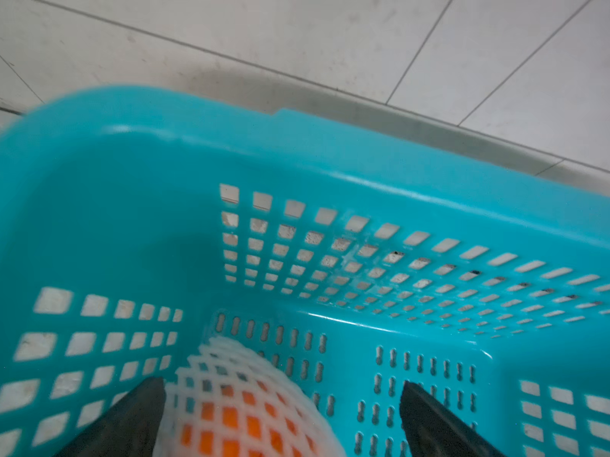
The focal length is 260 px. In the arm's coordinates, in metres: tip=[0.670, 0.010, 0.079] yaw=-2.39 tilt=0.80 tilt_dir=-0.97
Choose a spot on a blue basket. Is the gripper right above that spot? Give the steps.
Blue basket: at (129, 158)
Spot straight below the gripper: (271, 365)
Error right in the image ≈ -0.048 m
Error up in the image ≈ 0.059 m
Image right, in the arm's axes = (cos(yaw), sin(yaw)) = (cos(-2.39), sin(-2.39)) = (-0.731, -0.683)
Image up, in the arm's axes = (-sin(yaw), cos(yaw)) = (0.683, -0.731)
Move = error right · image right + error up · image up = -0.048 · (-0.731, -0.683) + 0.059 · (0.683, -0.731) = (0.075, -0.010) m
Goal = tip + move = (0.670, 0.010) + (0.075, -0.010) = (0.745, 0.000) m
Distance to move = √(0.075² + (-0.010)²) = 0.076 m
Lined up (within 0.02 m)? 0.076 ≥ 0.02, so no
